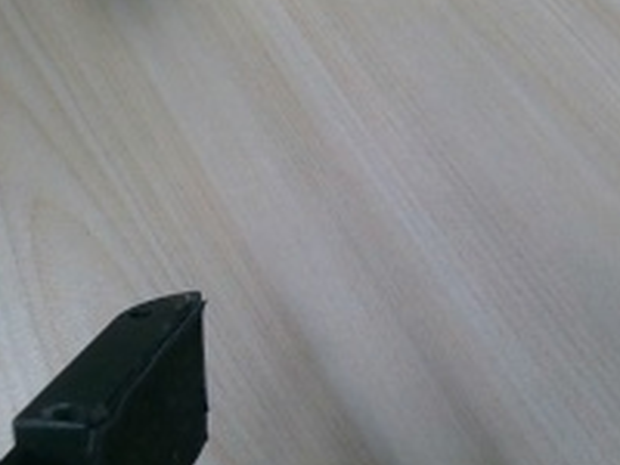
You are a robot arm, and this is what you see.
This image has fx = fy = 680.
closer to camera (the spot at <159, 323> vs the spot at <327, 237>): The spot at <159, 323>.
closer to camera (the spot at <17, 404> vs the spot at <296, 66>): The spot at <17, 404>.
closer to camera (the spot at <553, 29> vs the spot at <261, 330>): The spot at <261, 330>.
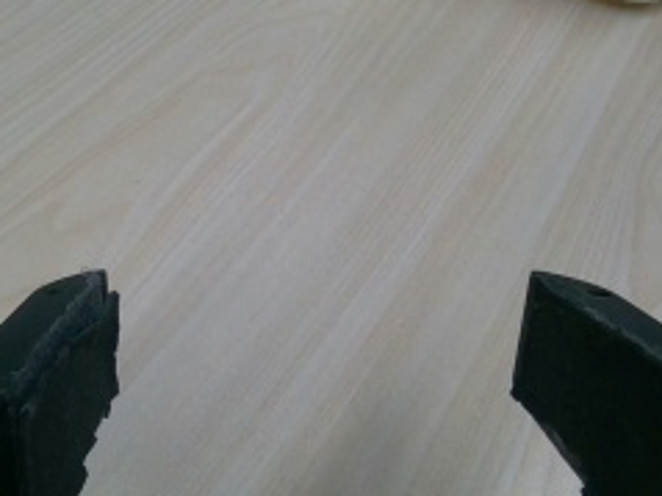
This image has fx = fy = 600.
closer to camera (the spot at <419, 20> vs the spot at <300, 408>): The spot at <300, 408>.
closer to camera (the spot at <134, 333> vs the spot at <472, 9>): The spot at <134, 333>.
